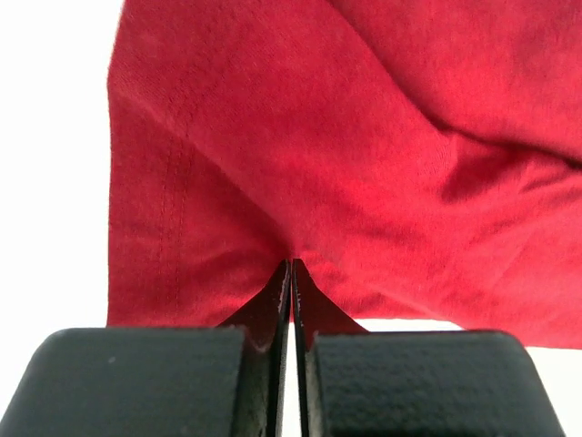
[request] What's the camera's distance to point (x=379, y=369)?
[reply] Roughly 3.2 cm
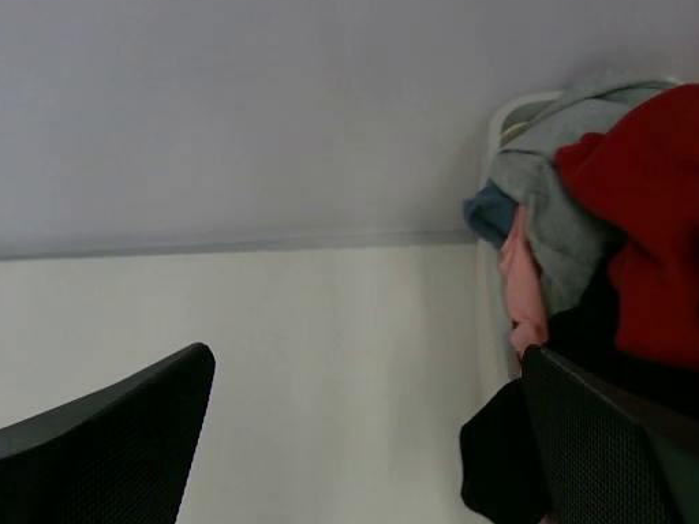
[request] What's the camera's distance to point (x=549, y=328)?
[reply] Roughly 32.6 cm
